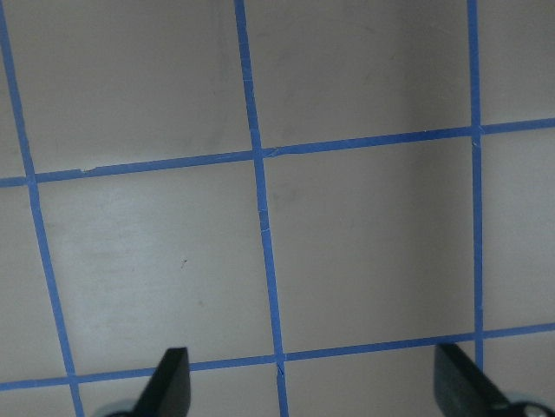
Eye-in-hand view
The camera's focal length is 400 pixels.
How far would I have to move to get from the point at (475, 400) to the point at (230, 123) in a straight line?
[A] 0.62 meters
[B] 0.37 meters
B
Range to the point at (84, 56)?
[A] 0.09 meters
[B] 0.15 meters
[C] 0.25 meters
[D] 0.42 meters
D
Range to the point at (475, 400)?
[A] 0.11 meters
[B] 0.20 meters
A
Say the depth of the point at (144, 323).
[A] 0.14 meters
[B] 0.85 meters
[C] 0.26 meters
[D] 0.47 meters
D
How far away from the viewer does the point at (18, 159) sit?
[A] 0.43 meters
[B] 1.62 meters
[C] 1.04 meters
[D] 0.67 meters
A
Distance, the point at (118, 73) to the point at (466, 349)?
[A] 0.50 meters
[B] 0.32 meters
A
Give me the range from the camera to the point at (118, 73).
[A] 0.19 meters
[B] 0.42 meters
B
what is distance of the point at (230, 123) to the camera
[A] 0.88 meters
[B] 0.43 meters
B
